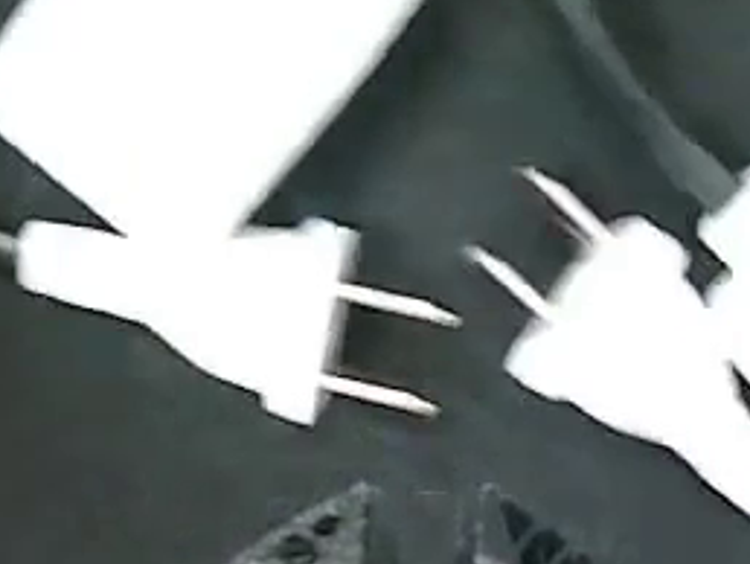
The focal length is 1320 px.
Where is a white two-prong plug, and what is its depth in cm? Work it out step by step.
Pixel: (620, 347)
Opposite edges: (606, 423), (687, 282)
Size in pixels = sqrt((687 - 606)**2 + (423 - 282)**2) = 163 px
Actual size ~ 2.0 cm
Distance from the camera = focal length * actual size / size in pixels = 1320 * 2.0 / 163 = 16.2 cm
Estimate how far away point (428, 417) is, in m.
0.175
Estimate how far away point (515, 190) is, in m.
0.167
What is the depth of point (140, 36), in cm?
14.6
